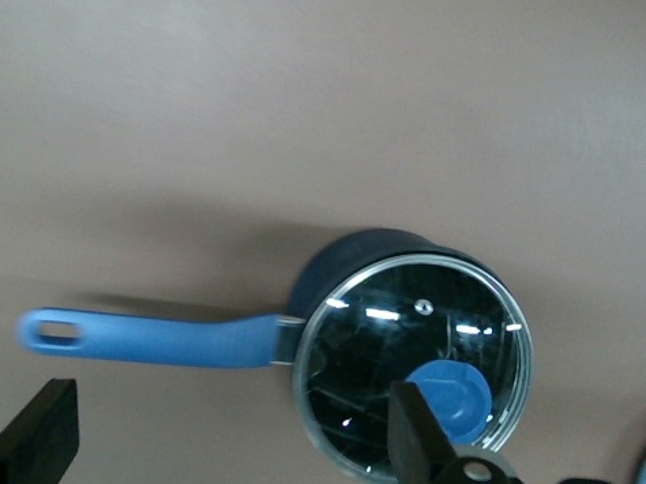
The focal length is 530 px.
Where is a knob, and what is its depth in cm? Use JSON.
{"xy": [443, 398], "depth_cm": 31.8}
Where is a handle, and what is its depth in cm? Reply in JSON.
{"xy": [156, 337], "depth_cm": 34.1}
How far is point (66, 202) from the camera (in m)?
0.40
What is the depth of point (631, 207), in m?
0.46
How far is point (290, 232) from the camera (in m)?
0.43
